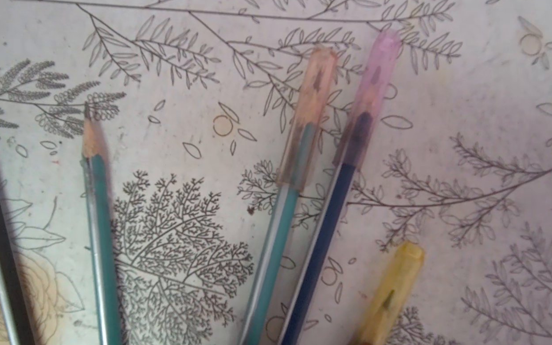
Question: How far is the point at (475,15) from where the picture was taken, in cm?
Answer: About 12.7 centimeters from the camera.

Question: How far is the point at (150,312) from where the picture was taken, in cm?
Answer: About 10.0 centimeters from the camera.

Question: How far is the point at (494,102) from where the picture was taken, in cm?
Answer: About 12.3 centimeters from the camera.

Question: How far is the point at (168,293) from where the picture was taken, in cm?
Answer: About 10.2 centimeters from the camera.

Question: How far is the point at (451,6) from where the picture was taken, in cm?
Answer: About 12.7 centimeters from the camera.

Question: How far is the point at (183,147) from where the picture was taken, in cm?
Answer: About 10.9 centimeters from the camera.

